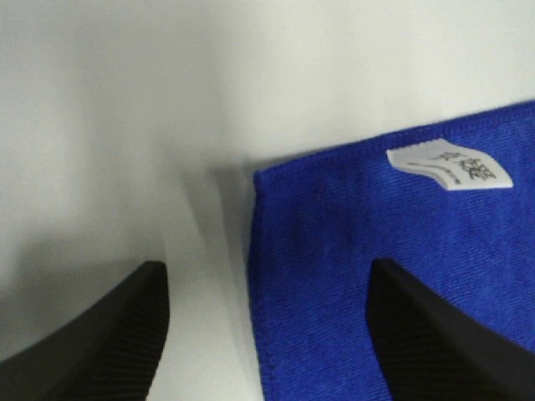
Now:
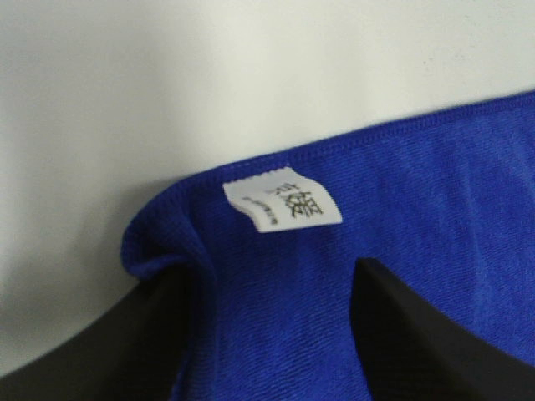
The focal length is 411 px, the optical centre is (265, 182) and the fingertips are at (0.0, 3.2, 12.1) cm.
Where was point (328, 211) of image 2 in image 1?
[500, 176]
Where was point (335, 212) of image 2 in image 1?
[506, 177]
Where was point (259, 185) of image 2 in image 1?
[420, 153]
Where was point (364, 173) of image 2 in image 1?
[509, 147]
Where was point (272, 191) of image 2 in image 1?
[438, 158]
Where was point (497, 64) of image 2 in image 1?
out of view
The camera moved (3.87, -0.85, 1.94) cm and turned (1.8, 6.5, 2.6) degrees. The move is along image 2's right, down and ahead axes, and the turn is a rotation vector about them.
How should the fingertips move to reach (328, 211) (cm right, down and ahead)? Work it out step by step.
Match in image 1: (500, 176)
Lens distortion: small
With the camera's turn undone = (500, 176) rotated by (-1.8, -6.5, -2.6) degrees = (441, 180)
Disparity in x = 441 - 328 = 113 px
Pixels from centre = 441 - 265 = 176 px
Depth = (focal length · move right - pixels from centre · move ahead) / disparity = (411 · 3.87 - 176 · 1.94) / 113 = (1590.57 - 341.44) / 113 = 1249.13 / 113 = 11.1 cm
Right of the camera = (x - centre x) · depth / focal length = (328 - 265) · 11.1 / 411 = 1.7 cm
Down from the camera = (y - centre y) · depth / focal length = (211 - 182) · 11.1 / 411 = 0.8 cm
Offset = (right, down, depth) - fingertips = (1.7, 0.8, 11.1) - (0.0, 3.2, 12.1) = (1.7, -2.4, -1.0) cm
Between the fingers? no
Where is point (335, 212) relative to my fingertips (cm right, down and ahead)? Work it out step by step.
Match in image 1: (506, 177)
Lens distortion: small
With the camera's turn undone = (506, 177) rotated by (-1.8, -6.5, -2.6) degrees = (447, 181)
Disparity in x = 447 - 335 = 112 px
Pixels from centre = 447 - 265 = 182 px
Depth = (focal length · move right - pixels from centre · move ahead) / disparity = (411 · 3.87 - 182 · 1.94) / 112 = (1590.57 - 353.08) / 112 = 1237.49 / 112 = 11.0 cm
Right of the camera = (x - centre x) · depth / focal length = (335 - 265) · 11.0 / 411 = 1.9 cm
Down from the camera = (y - centre y) · depth / focal length = (212 - 182) · 11.0 / 411 = 0.8 cm
Offset = (right, down, depth) - fingertips = (1.9, 0.8, 11.0) - (0.0, 3.2, 12.1) = (1.9, -2.4, -1.1) cm
Between the fingers? no
